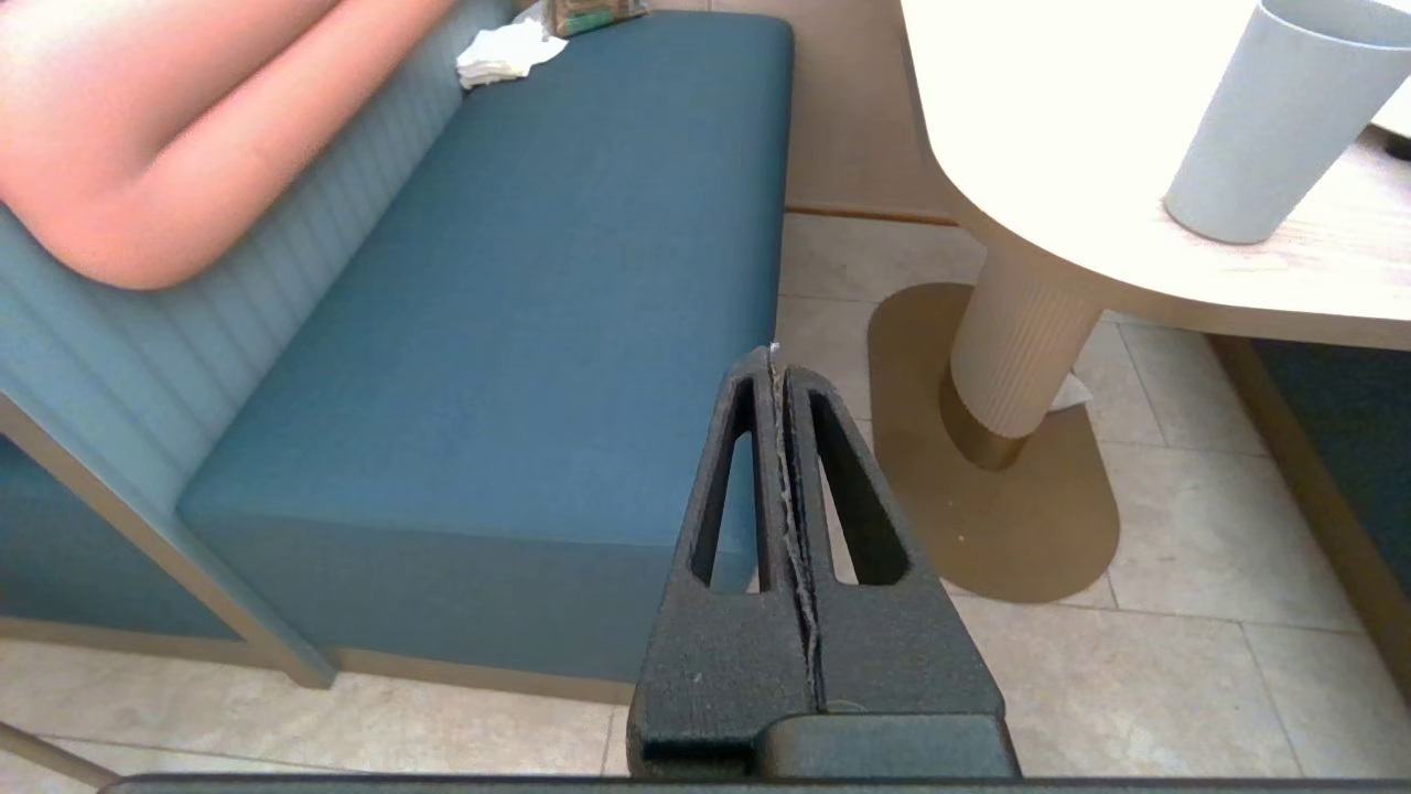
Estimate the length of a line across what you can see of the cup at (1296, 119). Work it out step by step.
Physical span ≈ 7.2 cm
Edges: (1219, 83), (1350, 145)
Span in pixels = √((1350 - 1219)² + (145 - 83)²) = 145 px
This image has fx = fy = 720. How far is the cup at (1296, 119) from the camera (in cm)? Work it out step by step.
Depth = focal length × physical span / span in pixels = 720 × 7.2 / 145 = 35.8 cm
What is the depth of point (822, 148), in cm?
159.3
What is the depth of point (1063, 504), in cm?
118.4
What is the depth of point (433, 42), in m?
1.02
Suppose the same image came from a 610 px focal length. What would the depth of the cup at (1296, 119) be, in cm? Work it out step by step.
Depth = focal length × physical span / span in pixels = 610 × 7.2 / 145 = 30.3 cm
